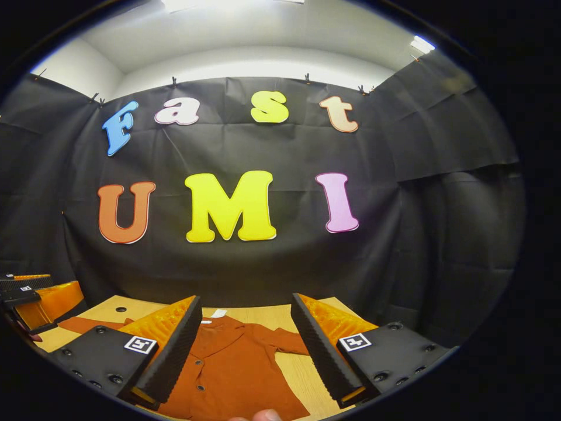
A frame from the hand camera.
Let me know the depth of pixel (236, 255).
Options: 669.9 cm | 153.5 cm | 73.5 cm | 320.7 cm
73.5 cm
Tell me the distance from the viewpoint to pixel (233, 94).
Options: 84.6 cm | 296.8 cm | 158.5 cm
84.6 cm
How far into the scene is pixel (345, 211), counting from the camera?
Options: 10.6 cm | 88.1 cm | 21.5 cm | 43.5 cm
88.1 cm
Depth reading at pixel (310, 287)?
Options: 44.1 cm | 81.0 cm
81.0 cm
